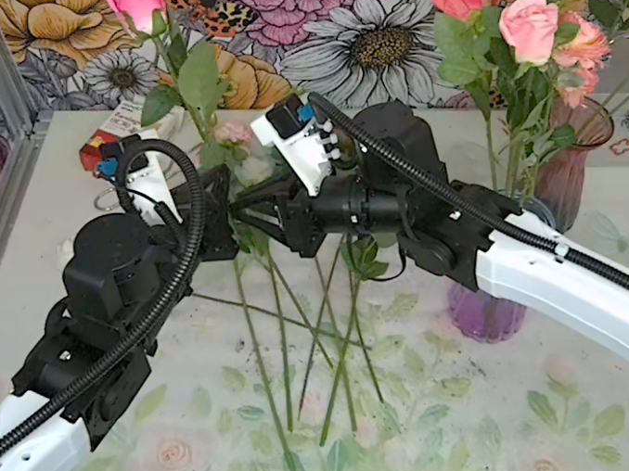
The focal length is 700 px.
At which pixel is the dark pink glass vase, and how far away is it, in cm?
(562, 171), 98.2 cm
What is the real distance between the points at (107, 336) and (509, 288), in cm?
32.8
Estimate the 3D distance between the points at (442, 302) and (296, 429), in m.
0.269
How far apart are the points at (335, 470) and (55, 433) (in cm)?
43.5
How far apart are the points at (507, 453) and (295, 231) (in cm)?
42.7
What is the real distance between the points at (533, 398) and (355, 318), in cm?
25.4
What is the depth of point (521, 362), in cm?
94.2
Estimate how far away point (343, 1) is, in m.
1.104
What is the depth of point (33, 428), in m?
0.493
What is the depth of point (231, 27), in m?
1.138
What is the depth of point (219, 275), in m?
1.023
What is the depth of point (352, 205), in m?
0.661
